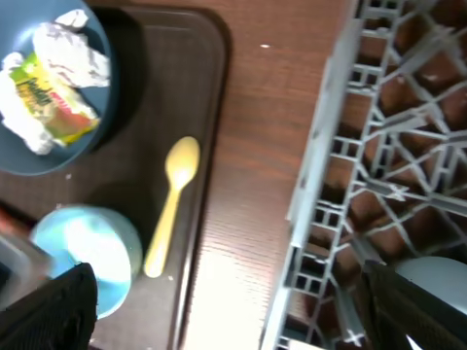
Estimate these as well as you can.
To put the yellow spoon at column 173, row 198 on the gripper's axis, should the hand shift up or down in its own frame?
down
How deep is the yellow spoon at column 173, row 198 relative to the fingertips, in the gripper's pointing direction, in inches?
8.9 inches
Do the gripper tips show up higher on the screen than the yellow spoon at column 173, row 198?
no
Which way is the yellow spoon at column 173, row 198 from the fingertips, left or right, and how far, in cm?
5.2 centimeters to the left
